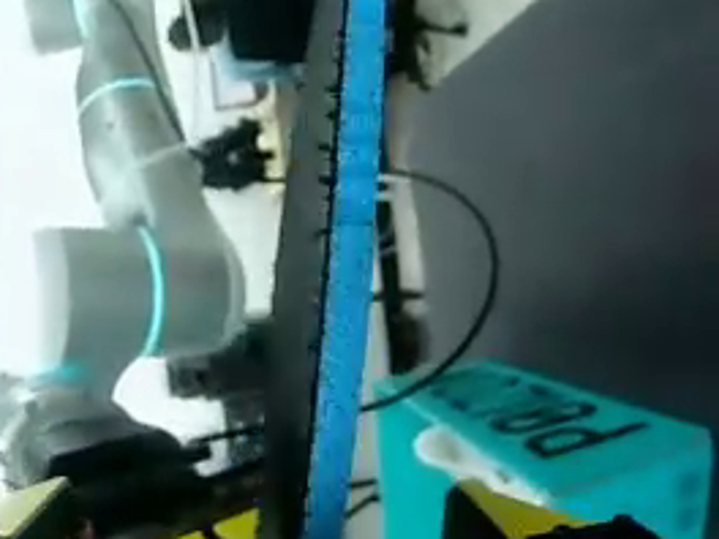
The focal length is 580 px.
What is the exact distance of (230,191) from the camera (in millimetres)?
3087

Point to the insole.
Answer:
(317, 338)

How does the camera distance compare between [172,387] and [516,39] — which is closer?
[516,39]

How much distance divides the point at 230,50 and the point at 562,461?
2.028m

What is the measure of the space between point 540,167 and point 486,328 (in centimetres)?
24.4

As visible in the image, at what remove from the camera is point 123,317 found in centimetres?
34.0

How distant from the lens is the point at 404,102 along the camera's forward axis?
2.979 meters

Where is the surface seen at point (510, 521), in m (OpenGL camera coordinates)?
(0.029, -0.045, -0.095)

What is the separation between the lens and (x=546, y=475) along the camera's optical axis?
0.350 m

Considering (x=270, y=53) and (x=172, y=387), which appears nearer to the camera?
(x=270, y=53)

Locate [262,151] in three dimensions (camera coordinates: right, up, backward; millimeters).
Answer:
(-472, 592, -2793)

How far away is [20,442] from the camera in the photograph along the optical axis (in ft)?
0.845

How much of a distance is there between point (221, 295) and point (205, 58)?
303.9 cm

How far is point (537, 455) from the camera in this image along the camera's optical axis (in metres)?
0.383

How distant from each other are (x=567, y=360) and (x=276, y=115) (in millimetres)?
2244

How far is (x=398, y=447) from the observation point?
0.698 m

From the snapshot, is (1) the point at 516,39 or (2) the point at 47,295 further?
(1) the point at 516,39

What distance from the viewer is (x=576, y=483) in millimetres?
330
